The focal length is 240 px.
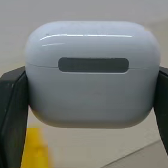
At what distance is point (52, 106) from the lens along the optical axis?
0.090 meters

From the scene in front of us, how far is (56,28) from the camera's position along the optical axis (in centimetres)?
8.5

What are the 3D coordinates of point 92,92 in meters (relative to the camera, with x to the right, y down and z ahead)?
(0.003, 0.003, 0.088)

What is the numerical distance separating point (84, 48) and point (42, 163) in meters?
0.189

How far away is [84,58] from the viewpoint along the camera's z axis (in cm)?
8.3

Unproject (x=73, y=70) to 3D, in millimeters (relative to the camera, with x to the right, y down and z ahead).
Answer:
(-4, -5, 85)

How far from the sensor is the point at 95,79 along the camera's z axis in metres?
0.086

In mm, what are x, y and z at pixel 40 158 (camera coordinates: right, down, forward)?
(-45, 75, 246)

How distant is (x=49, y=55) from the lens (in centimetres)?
8.3

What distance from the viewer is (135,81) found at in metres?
0.087

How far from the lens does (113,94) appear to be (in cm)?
8.8

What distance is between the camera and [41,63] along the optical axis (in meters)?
0.084

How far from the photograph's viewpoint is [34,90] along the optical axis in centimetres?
8.9
